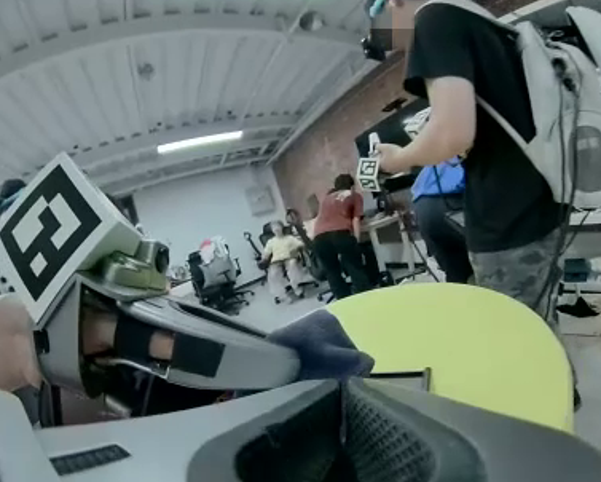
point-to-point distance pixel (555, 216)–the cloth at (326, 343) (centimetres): 58
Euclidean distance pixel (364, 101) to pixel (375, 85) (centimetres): 28
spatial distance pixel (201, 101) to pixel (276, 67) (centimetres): 115
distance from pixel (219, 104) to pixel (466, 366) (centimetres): 417
